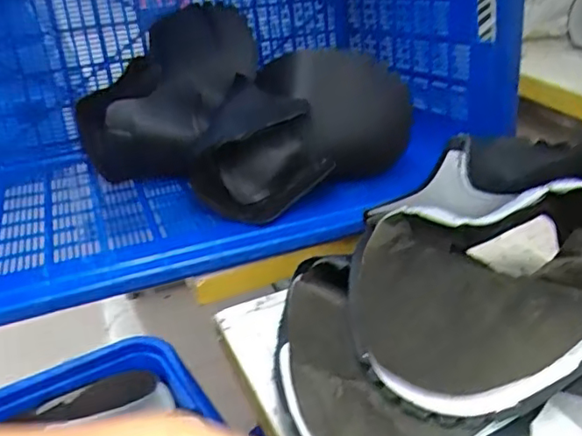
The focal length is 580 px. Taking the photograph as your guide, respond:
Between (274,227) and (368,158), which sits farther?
(368,158)

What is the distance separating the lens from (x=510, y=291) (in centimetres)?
49.7

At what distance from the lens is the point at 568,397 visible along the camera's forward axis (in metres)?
0.447

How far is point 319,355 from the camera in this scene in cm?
50.2

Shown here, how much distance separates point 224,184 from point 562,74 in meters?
0.819

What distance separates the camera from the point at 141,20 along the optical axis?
92.0 cm

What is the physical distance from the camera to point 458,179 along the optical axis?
1.844ft

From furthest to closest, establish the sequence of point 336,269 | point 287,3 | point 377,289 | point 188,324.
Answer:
point 188,324, point 287,3, point 336,269, point 377,289

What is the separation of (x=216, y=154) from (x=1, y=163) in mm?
396

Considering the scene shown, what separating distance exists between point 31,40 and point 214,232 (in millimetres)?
516

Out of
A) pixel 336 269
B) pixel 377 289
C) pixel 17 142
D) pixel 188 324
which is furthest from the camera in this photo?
pixel 188 324

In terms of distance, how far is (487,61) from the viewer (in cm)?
73.3

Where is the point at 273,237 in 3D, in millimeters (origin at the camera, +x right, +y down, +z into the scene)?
(-21, 23, 692)

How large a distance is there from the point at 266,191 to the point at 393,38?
39.8 cm

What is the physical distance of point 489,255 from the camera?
0.681 metres

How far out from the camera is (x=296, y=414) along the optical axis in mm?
465

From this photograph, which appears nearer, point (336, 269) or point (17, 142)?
point (336, 269)

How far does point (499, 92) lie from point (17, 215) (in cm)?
64.3

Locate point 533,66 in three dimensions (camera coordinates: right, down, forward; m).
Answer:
(0.504, -0.316, 1.213)

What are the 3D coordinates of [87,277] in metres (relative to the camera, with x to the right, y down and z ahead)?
(-0.224, 0.066, 0.642)

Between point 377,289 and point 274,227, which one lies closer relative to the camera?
point 377,289

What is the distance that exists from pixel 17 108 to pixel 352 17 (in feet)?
1.901

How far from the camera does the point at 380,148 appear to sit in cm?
78.8
